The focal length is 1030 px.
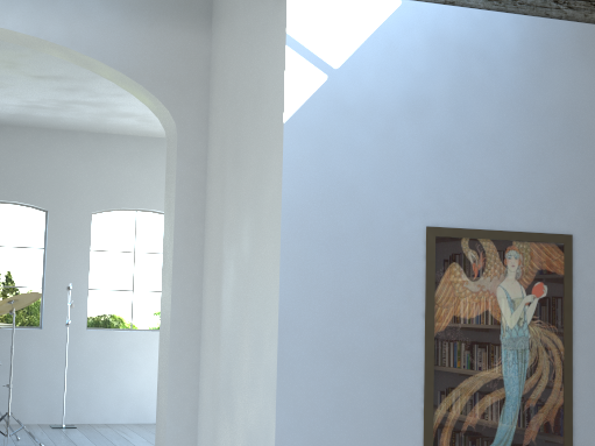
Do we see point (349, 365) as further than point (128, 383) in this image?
No

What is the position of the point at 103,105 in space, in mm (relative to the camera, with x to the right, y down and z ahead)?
(-1717, -1039, 9053)

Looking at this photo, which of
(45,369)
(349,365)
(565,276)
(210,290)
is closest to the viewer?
(349,365)

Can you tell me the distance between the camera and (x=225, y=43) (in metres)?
5.30

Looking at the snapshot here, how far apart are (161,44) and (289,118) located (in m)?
1.43

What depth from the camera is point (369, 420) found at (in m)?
4.38

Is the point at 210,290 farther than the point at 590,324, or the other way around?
the point at 210,290

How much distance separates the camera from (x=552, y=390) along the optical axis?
468cm

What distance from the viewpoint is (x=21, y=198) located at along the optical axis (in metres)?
10.2

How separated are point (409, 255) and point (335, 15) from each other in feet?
3.56

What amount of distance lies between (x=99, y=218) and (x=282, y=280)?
21.6 feet

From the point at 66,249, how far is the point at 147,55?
17.2 ft

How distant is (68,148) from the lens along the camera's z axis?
10.4 meters

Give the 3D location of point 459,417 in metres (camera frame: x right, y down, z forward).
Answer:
(0.70, 0.84, 4.51)

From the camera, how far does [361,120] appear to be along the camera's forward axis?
4458 mm

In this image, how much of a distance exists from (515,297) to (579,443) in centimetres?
73

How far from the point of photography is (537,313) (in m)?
4.68

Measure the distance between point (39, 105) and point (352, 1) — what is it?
17.4ft

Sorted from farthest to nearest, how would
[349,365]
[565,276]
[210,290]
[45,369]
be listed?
[45,369] > [210,290] > [565,276] > [349,365]

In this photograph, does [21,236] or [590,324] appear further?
[21,236]

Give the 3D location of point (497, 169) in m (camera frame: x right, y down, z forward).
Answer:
(0.90, -0.24, 4.67)

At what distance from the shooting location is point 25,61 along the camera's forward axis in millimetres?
7447

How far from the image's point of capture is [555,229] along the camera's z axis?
15.6ft
